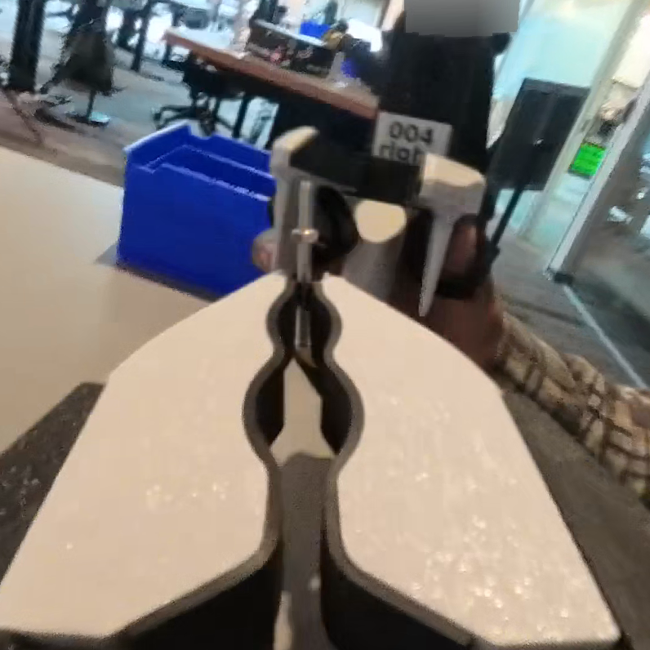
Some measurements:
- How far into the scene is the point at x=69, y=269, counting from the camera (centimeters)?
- Close to 55.6 centimeters.
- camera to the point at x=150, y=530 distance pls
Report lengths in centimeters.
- Around 7.3 centimeters.
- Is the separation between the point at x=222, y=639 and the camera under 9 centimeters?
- Yes.
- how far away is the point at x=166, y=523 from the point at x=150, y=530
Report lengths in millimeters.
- They're about 2 millimeters apart.
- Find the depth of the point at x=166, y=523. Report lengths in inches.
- Estimated at 2.9 inches.
